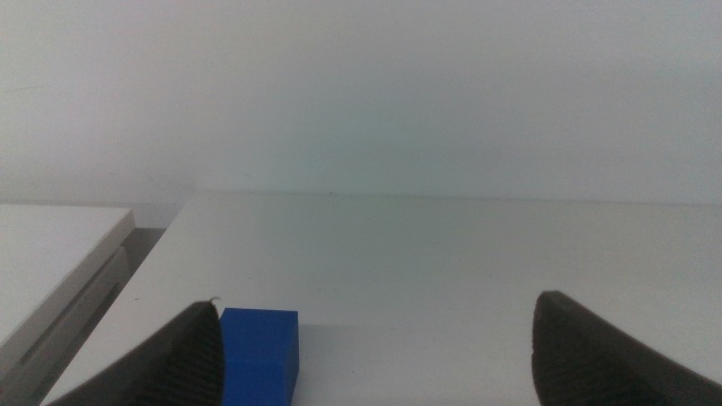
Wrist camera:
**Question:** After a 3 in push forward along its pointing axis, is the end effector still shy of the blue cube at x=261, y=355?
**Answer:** Yes

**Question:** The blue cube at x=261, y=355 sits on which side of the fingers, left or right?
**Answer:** Left

